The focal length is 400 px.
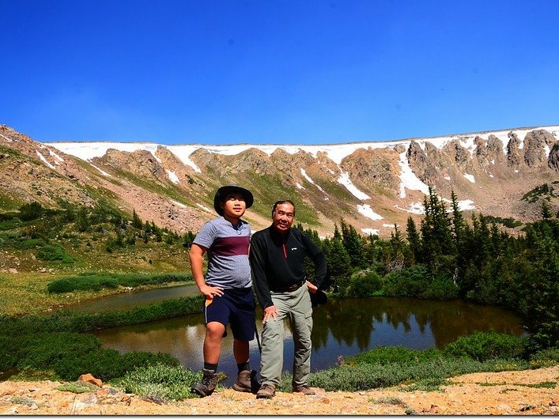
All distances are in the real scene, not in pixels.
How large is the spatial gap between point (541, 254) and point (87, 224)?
5978 centimetres

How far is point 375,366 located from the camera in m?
13.0

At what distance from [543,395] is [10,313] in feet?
110

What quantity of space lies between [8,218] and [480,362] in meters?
64.7

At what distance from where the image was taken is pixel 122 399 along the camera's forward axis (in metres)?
5.72

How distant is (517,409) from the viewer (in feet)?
16.7

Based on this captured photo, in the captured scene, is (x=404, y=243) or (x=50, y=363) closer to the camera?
(x=50, y=363)

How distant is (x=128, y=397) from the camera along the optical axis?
5.80m

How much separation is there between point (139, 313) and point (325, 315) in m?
15.7

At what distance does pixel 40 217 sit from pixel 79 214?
18.6 feet

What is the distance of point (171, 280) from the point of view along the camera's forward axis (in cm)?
5206

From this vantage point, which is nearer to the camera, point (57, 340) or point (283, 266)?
point (283, 266)

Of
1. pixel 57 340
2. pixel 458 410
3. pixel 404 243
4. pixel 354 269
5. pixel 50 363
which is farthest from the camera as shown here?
pixel 404 243

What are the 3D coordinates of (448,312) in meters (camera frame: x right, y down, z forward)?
(14.94, 9.11, 34.69)

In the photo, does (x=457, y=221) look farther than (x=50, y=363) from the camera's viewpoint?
Yes

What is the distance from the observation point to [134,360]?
50.4 ft

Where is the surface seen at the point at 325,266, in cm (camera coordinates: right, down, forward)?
(74, 92, 638)

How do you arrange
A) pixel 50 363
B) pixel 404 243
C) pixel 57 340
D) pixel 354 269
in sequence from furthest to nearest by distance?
pixel 404 243
pixel 354 269
pixel 57 340
pixel 50 363

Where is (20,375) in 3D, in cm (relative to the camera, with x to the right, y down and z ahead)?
(-941, 605, 1469)

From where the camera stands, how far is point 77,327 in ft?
91.5

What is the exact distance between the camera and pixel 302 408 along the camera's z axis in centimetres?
517

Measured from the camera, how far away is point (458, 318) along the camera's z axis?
105 ft

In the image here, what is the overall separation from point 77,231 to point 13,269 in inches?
648
